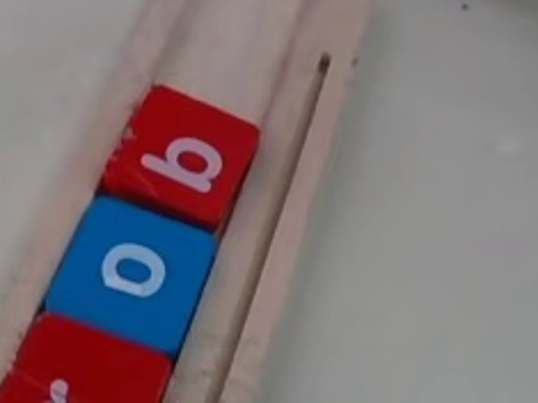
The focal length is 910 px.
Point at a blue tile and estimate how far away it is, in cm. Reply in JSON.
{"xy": [133, 269], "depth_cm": 20.2}
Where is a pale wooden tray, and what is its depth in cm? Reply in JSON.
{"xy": [250, 33], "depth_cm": 25.8}
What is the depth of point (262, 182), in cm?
22.5
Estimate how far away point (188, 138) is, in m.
0.22
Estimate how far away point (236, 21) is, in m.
0.26
